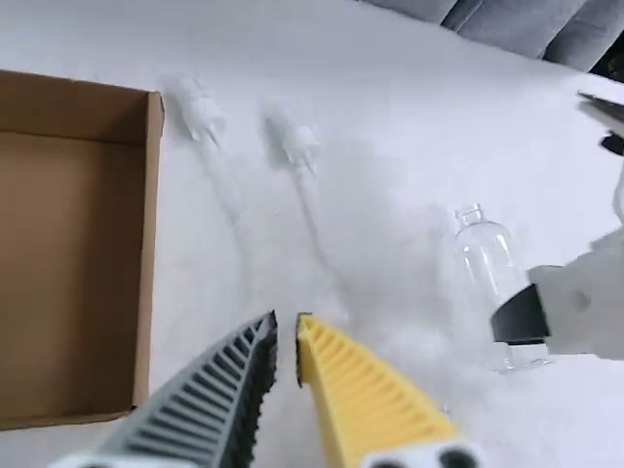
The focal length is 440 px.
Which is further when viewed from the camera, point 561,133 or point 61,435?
point 561,133

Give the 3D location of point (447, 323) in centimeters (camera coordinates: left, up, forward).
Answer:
(-8.9, -5.8, 29.3)

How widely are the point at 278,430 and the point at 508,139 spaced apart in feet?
0.989

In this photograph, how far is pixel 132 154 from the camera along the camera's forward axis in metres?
0.291

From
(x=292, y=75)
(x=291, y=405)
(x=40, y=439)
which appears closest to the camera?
(x=40, y=439)

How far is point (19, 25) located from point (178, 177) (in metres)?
0.150

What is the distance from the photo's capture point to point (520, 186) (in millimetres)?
365

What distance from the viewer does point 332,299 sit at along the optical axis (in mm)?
277

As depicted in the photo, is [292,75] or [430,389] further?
[292,75]

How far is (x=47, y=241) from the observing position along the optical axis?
10.02 inches

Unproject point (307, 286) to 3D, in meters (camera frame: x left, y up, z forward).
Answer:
(0.004, -0.032, 0.276)

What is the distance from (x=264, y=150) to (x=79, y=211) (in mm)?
122

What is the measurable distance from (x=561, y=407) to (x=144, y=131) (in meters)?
0.329

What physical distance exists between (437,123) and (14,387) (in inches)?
13.24

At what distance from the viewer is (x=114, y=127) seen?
275mm

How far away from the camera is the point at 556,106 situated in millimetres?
425

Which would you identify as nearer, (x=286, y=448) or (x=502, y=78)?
(x=286, y=448)

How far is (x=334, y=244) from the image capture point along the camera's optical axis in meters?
0.292

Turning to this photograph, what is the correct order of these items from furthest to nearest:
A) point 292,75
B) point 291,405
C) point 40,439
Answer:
point 292,75 → point 291,405 → point 40,439

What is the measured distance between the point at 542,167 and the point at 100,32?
1.193 ft

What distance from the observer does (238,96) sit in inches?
12.50

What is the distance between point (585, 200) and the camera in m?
0.386

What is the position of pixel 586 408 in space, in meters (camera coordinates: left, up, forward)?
(-0.188, -0.119, 0.303)
